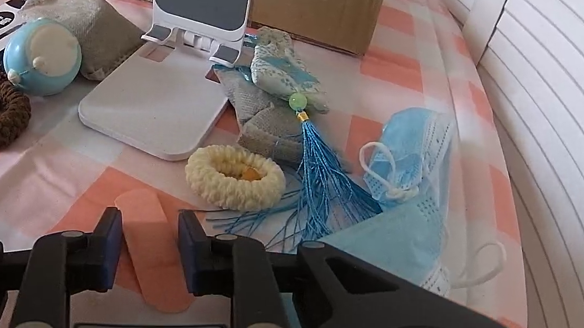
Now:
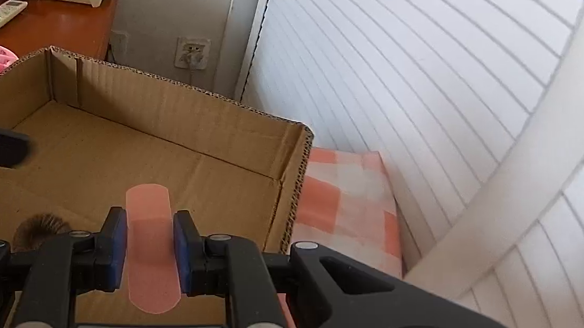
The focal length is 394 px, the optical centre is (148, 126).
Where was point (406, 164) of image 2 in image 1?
out of view
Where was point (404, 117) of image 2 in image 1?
out of view
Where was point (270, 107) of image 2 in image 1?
out of view
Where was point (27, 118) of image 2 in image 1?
out of view
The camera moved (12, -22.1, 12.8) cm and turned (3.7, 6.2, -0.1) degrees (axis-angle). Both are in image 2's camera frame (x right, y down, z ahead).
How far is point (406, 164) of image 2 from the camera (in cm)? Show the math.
Match in image 1: out of view, so can't triangulate
Depth by eye: about 34.0 cm
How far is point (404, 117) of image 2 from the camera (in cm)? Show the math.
Match in image 1: out of view, so can't triangulate
Depth by eye: about 35.1 cm
